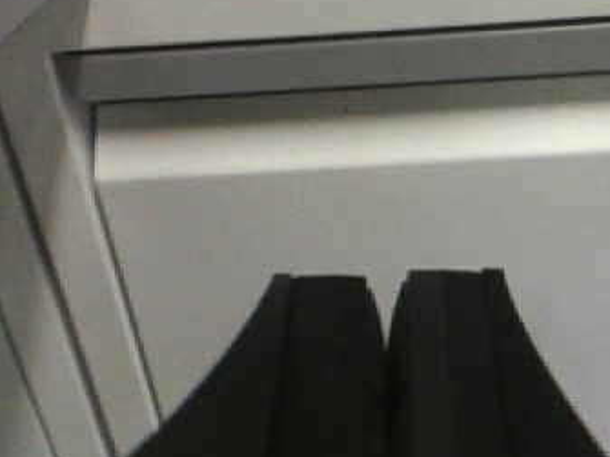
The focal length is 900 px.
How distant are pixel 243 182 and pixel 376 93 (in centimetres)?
4.9

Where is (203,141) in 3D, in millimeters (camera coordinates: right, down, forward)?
(-32, -27, 281)

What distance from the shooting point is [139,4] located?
0.812 feet

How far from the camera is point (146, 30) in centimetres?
25.2

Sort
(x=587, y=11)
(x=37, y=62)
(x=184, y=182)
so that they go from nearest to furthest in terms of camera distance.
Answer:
(x=587, y=11), (x=37, y=62), (x=184, y=182)

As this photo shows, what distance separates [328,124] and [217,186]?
39mm

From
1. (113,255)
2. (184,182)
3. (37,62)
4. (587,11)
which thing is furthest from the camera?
(113,255)

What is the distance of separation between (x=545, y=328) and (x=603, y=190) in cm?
5.5

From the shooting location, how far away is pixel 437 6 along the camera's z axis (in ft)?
0.782

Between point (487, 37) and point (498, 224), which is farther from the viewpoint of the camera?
point (498, 224)

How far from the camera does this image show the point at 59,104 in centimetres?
26.9

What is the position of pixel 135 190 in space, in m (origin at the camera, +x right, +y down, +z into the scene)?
(-0.052, -0.012, 0.287)

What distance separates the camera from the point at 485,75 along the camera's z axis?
25.2cm

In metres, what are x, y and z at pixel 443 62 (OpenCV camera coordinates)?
(0.039, -0.047, 0.250)

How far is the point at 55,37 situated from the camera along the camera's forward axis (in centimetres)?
25.6

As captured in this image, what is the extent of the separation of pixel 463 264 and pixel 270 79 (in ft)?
0.278

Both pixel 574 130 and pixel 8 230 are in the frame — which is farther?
pixel 8 230

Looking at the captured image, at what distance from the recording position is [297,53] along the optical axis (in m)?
0.252

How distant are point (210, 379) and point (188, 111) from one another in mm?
196

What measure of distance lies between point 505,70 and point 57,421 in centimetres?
21.6

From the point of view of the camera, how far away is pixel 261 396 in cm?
9.0

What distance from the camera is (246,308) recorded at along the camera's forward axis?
31.2cm
